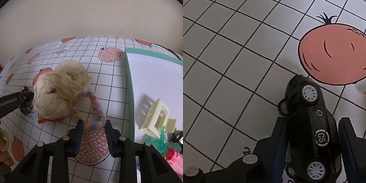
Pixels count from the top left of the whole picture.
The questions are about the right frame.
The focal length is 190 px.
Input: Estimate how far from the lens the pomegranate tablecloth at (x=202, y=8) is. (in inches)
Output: approx. 6.7 inches
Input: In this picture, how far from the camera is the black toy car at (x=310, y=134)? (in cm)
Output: approx. 10.3 centimetres
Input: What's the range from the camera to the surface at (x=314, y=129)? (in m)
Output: approx. 0.103 metres
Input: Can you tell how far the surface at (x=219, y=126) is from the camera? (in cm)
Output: approx. 13.5 centimetres
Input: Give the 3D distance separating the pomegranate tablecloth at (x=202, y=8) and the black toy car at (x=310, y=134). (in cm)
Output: approx. 15.5 centimetres
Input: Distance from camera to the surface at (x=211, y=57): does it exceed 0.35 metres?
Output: no
